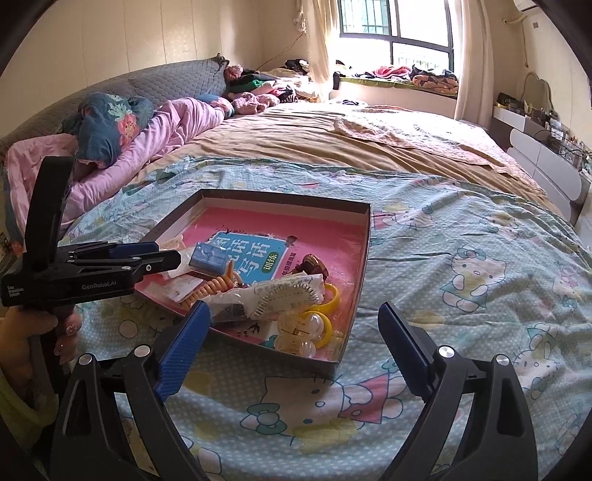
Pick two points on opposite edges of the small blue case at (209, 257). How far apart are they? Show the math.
Actual span ≈ 3.5 cm
Edges: (205, 273), (214, 245)
Apparent span = √((214 − 205)² + (273 − 245)²) = 29 px
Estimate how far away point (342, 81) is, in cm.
219.2
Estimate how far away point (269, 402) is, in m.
0.155
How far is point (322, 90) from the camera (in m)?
2.064
